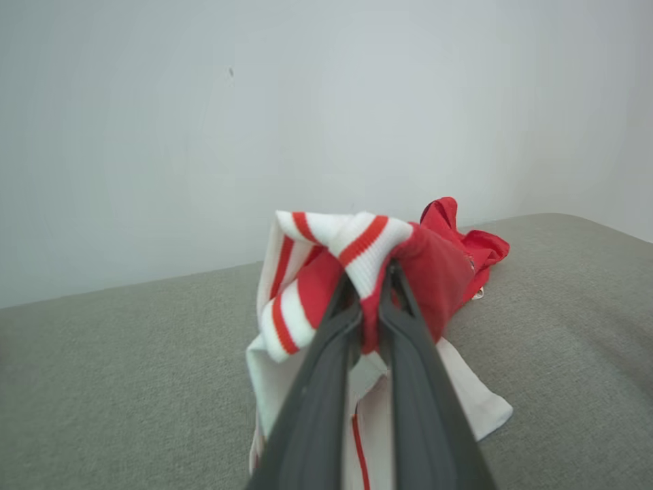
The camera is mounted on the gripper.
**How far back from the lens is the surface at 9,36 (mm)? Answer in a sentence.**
The surface at 9,36 lies at roughly 403 millimetres from the camera.

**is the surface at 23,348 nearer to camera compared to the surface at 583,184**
yes

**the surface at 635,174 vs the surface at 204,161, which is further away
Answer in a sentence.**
Given the surface at 635,174 and the surface at 204,161, the farther one from the lens is the surface at 635,174.

